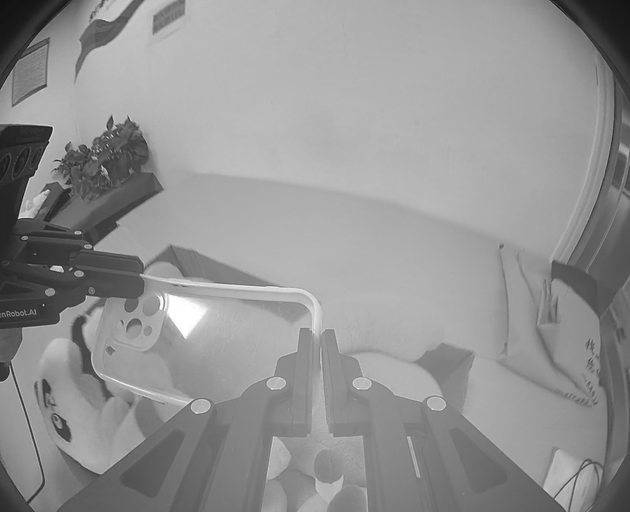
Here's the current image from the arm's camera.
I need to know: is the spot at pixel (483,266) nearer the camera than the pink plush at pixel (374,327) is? nope
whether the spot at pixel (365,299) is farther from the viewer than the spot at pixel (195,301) yep
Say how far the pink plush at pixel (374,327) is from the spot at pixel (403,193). approximately 478 mm
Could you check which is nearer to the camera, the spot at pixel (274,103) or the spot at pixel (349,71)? the spot at pixel (349,71)
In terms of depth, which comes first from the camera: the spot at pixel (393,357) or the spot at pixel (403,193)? the spot at pixel (393,357)
